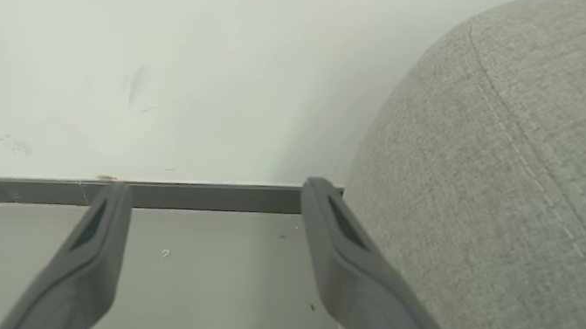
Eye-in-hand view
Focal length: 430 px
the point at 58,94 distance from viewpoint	16.1 inches.
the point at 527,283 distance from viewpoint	5.5 inches.
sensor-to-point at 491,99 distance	7.2 inches.
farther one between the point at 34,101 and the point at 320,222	The point at 34,101.
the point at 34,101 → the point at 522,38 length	16.5 inches.
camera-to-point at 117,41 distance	14.6 inches.
